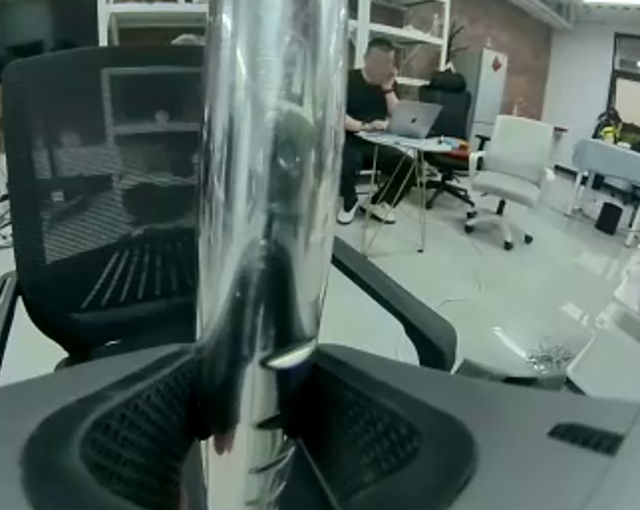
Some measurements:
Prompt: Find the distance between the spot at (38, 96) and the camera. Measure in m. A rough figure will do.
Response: 0.29

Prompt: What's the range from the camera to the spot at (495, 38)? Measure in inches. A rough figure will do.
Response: 146

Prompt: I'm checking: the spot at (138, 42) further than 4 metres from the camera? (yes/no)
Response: no

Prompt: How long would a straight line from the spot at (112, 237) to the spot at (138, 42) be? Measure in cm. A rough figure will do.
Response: 255

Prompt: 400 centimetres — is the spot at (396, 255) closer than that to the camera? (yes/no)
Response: yes

